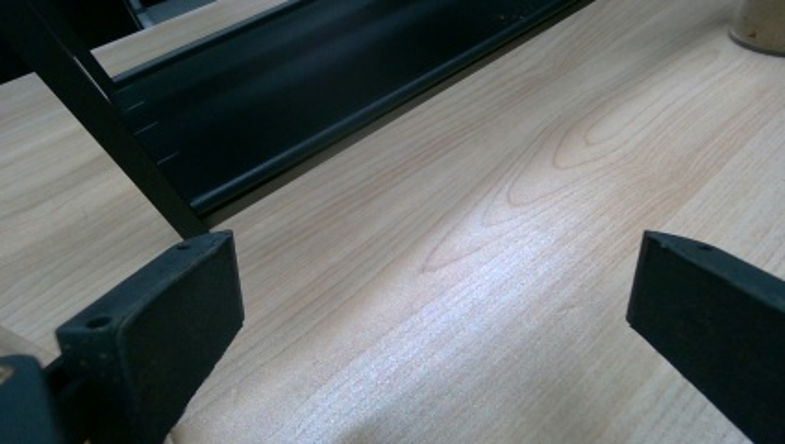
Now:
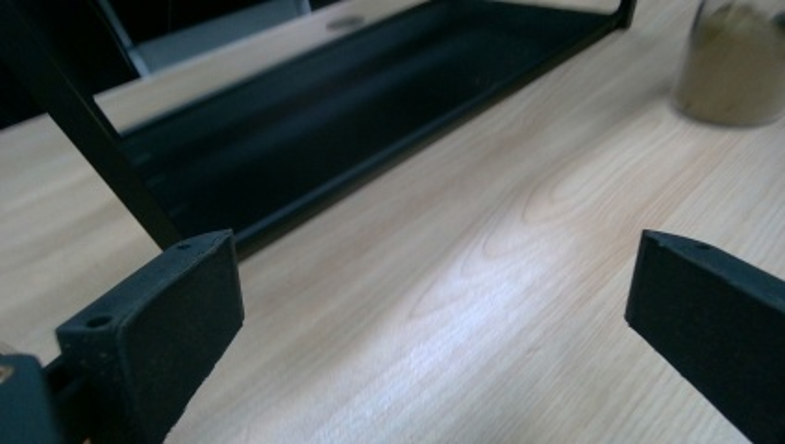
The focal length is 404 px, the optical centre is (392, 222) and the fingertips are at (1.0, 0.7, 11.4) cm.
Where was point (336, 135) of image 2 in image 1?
[344, 76]
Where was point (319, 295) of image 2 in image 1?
[320, 245]
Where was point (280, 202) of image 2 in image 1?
[280, 147]
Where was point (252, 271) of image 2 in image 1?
[248, 220]
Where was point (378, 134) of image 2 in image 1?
[390, 74]
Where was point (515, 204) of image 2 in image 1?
[545, 147]
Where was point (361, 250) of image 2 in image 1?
[369, 198]
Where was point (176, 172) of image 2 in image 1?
[170, 120]
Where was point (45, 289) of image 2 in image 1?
[31, 240]
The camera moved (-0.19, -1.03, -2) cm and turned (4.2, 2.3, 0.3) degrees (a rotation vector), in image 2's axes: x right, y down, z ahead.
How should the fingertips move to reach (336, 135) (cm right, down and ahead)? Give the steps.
Match in image 1: (344, 76)
Lens distortion: small
Corrected for the turn = (344, 76) rotated by (-4.2, -2.3, -0.3) degrees = (328, 108)
Disparity in y = 108 − 135 = -27 px
Pixels from centre = 108 − 222 = -114 px
Depth = (focal length × move down − pixels from centre × move ahead) / disparity = (404 × (-1.03) − (-114) × (-2)) / (-27) = (-416.12 − 228) / (-27) = -644.12 / (-27) = 23.9 cm
Right of the camera = (x − centre x) × depth / focal length = (336 − 392) × 23.9 / 404 = -3.3 cm
Down from the camera = (y − centre y) × depth / focal length = (135 − 222) × 23.9 / 404 = -5.1 cm
Offset = (right, down, depth) − fingertips = (-3.3, -5.1, 23.9) − (1.0, 0.7, 11.4) = (-4.3, -5.8, 12.5) cm
Between the fingers? no
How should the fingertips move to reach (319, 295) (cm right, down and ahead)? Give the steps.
Match in image 1: (320, 245)
Lens distortion: small
Corrected for the turn = (320, 245) rotated by (-4.2, -2.3, -0.3) degrees = (303, 276)
Disparity in y = 276 − 295 = -19 px
Pixels from centre = 276 − 222 = 54 px
Depth = (focal length × move down − pixels from centre × move ahead) / disparity = (404 × (-1.03) − 54 × (-2)) / (-19) = (-416.12 − (-108)) / (-19) = -308.12 / (-19) = 16.2 cm
Right of the camera = (x − centre x) × depth / focal length = (319 − 392) × 16.2 / 404 = -2.9 cm
Down from the camera = (y − centre y) × depth / focal length = (295 − 222) × 16.2 / 404 = 2.9 cm
Offset = (right, down, depth) − fingertips = (-2.9, 2.9, 16.2) − (1.0, 0.7, 11.4) = (-3.9, 2.2, 4.8) cm
Between the fingers? no
